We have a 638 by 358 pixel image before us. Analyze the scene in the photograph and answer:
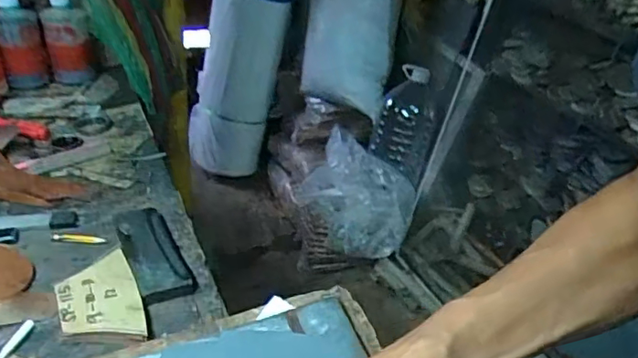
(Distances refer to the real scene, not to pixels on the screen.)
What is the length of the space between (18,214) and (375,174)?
1.220 meters

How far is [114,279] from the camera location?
561mm

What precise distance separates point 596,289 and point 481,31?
1311 millimetres

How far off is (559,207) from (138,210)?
1282 millimetres

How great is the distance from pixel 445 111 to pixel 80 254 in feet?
4.366

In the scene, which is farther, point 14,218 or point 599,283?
point 14,218

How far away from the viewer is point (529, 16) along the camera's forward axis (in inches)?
62.38

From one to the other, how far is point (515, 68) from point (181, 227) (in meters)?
1.142

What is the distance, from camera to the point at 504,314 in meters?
0.349

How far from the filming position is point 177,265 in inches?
23.33

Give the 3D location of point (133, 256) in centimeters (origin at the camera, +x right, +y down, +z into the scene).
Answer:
(-20.2, 8.4, 59.9)

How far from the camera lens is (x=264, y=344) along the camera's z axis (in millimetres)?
477

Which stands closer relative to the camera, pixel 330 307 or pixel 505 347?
pixel 505 347

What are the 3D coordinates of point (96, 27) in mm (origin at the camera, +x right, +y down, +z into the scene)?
(-387, -263, 957)

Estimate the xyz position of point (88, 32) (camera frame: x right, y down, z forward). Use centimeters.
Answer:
(-40.1, -25.5, 95.5)

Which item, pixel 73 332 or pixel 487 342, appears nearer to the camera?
pixel 487 342

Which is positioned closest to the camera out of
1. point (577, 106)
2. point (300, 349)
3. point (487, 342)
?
point (487, 342)

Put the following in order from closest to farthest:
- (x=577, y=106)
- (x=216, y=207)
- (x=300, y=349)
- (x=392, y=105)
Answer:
1. (x=300, y=349)
2. (x=577, y=106)
3. (x=392, y=105)
4. (x=216, y=207)

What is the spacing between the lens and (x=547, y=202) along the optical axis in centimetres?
157.0

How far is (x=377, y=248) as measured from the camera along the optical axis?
1705 millimetres

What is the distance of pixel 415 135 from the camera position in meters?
1.765

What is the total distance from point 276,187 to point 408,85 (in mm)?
714

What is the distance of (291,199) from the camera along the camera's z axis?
2109 millimetres
